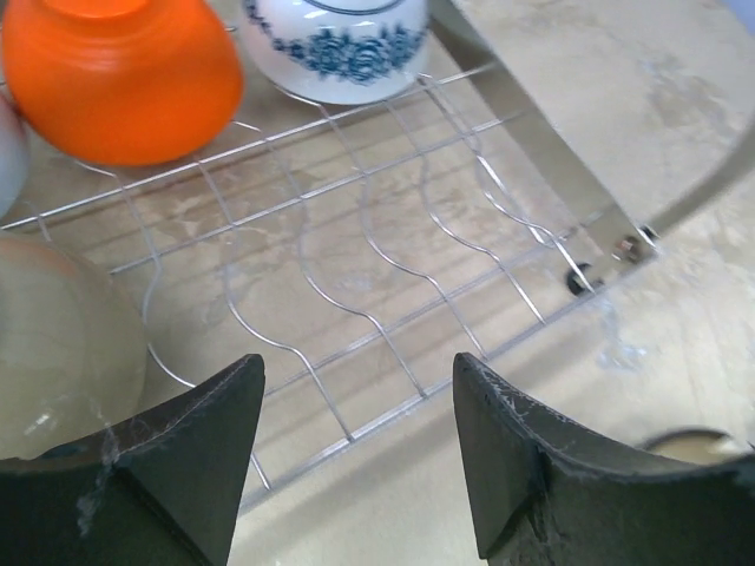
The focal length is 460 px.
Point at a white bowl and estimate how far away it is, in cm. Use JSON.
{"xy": [334, 52], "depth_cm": 24.0}
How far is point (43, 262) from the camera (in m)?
0.166
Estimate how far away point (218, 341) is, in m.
0.251
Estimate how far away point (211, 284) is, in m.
0.262
